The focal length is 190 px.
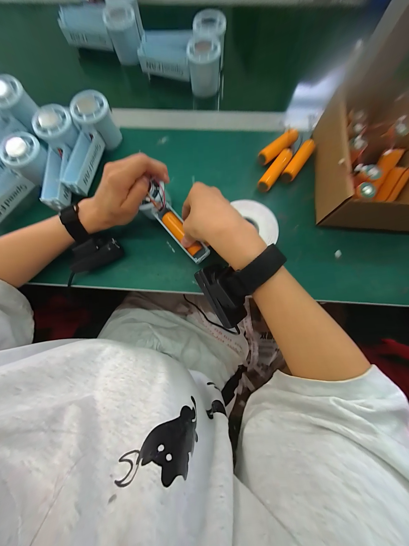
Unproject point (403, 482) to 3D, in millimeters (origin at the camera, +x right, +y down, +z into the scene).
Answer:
(122, 128, 115)

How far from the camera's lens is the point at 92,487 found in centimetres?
10.6

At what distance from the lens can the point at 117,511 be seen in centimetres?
9.9

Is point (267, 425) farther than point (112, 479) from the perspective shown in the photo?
Yes

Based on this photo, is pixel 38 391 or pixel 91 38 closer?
pixel 38 391

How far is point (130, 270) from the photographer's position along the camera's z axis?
30.1 centimetres

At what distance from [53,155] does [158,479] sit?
0.420 m

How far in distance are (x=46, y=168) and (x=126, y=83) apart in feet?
0.991

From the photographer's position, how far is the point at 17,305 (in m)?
0.276

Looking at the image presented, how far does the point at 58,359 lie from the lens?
174 mm

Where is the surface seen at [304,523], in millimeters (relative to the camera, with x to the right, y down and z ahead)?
(50, 123, 92)

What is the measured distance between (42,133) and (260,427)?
18.51 inches

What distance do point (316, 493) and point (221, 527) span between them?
53mm

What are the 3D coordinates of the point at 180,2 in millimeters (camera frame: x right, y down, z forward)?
(-58, -642, 445)

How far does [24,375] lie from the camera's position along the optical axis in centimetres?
15.6

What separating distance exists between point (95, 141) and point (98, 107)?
46 millimetres

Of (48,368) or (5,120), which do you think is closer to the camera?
(48,368)

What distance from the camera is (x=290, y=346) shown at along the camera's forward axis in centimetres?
17.3

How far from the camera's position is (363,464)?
0.377 ft

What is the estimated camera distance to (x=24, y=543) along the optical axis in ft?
0.278

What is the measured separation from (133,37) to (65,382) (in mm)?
555

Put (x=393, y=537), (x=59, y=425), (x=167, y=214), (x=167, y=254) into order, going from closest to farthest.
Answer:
(x=393, y=537)
(x=59, y=425)
(x=167, y=214)
(x=167, y=254)

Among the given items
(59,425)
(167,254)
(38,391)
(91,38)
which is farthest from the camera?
(91,38)
